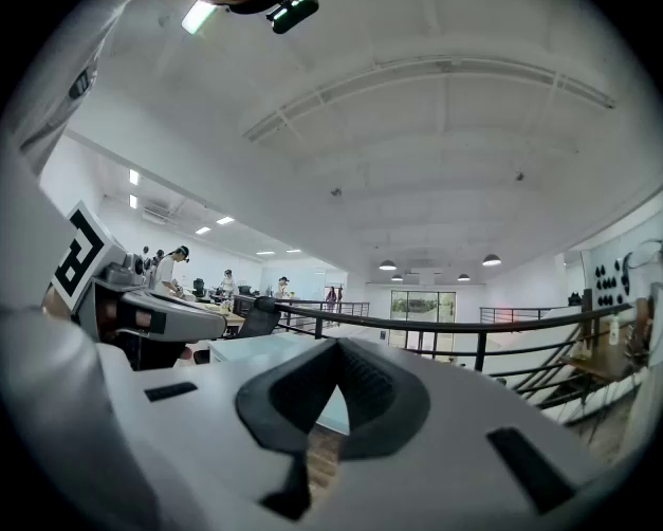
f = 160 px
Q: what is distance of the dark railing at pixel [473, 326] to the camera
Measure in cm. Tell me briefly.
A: Seen from the camera, the dark railing at pixel [473, 326] lies at a depth of 88.5cm.
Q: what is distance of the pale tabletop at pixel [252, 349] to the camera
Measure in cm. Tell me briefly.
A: Seen from the camera, the pale tabletop at pixel [252, 349] lies at a depth of 92.7cm.
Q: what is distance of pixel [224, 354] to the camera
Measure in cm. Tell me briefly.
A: Seen from the camera, pixel [224, 354] lies at a depth of 75.8cm.
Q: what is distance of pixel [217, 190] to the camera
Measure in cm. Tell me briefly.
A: Seen from the camera, pixel [217, 190] lies at a depth of 183.7cm.
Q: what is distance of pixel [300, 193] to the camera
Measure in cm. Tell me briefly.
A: Seen from the camera, pixel [300, 193] lies at a depth of 331.2cm.
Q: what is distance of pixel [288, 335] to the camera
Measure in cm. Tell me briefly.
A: Seen from the camera, pixel [288, 335] lies at a depth of 139.1cm.
